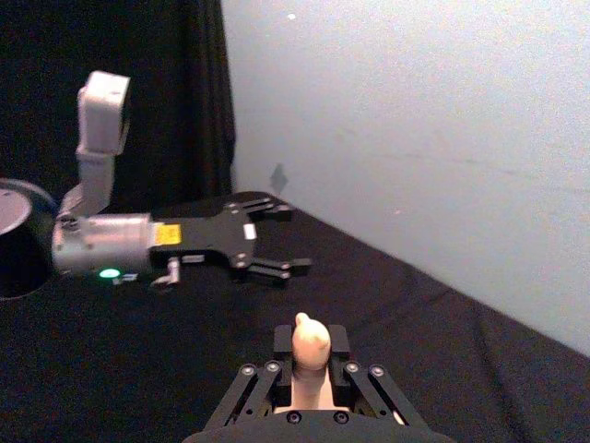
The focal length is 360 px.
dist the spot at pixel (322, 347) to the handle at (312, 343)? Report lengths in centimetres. 0.4 centimetres
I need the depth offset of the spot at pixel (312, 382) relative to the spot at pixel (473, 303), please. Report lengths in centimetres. -32.1 centimetres
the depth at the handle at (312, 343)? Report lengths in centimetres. 14.4 centimetres
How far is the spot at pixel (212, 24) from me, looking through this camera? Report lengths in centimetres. 84.6 centimetres
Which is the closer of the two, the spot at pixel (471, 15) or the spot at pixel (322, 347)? The spot at pixel (322, 347)
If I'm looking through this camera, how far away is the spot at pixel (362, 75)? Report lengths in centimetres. 56.4 centimetres
